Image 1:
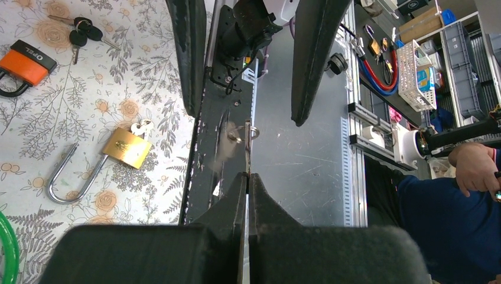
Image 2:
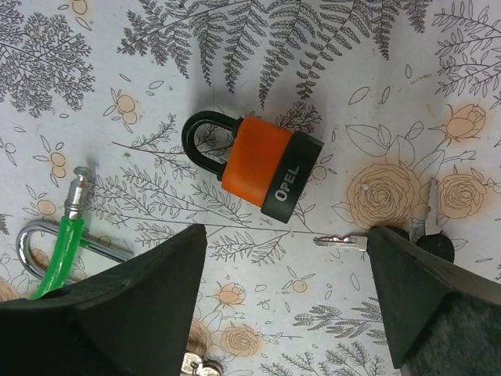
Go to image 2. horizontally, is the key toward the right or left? right
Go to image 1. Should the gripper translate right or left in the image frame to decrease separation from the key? left
